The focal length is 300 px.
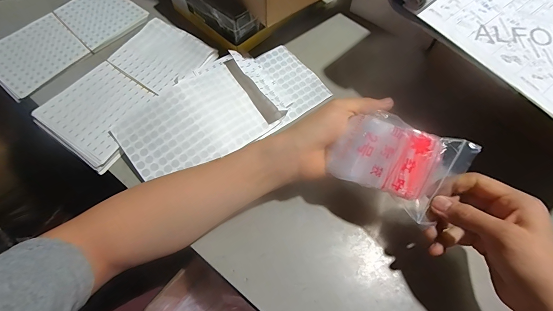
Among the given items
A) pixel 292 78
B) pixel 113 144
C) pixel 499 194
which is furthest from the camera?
pixel 292 78

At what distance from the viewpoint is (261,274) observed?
33.8 cm

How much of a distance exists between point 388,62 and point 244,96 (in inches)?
10.16

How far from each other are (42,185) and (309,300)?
3.538 feet

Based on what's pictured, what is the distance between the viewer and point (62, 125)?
408 mm

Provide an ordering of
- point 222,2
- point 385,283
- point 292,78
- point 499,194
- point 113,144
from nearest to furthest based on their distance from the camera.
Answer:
1. point 499,194
2. point 385,283
3. point 113,144
4. point 292,78
5. point 222,2

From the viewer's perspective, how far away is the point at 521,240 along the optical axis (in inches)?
9.18

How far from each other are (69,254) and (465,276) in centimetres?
41.4

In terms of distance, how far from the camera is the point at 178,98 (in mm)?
400

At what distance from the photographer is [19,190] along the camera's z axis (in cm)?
98.1

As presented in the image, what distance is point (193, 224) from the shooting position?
0.317m

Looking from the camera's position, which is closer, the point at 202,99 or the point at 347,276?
the point at 347,276

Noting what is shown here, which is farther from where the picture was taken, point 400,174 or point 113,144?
point 113,144

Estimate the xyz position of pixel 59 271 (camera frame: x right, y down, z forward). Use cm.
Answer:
(-18.8, 10.0, 25.6)

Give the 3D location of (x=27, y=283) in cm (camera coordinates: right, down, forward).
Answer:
(-19.8, 10.2, 23.5)

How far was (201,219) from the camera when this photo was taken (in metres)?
0.318

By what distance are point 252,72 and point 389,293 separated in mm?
331

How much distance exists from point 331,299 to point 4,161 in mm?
1094

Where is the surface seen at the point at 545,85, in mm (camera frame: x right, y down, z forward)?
(276, -72, 304)

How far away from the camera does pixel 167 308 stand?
1.398 ft

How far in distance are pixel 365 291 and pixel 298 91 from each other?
283 millimetres

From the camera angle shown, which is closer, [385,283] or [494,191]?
[494,191]

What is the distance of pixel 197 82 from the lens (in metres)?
0.418
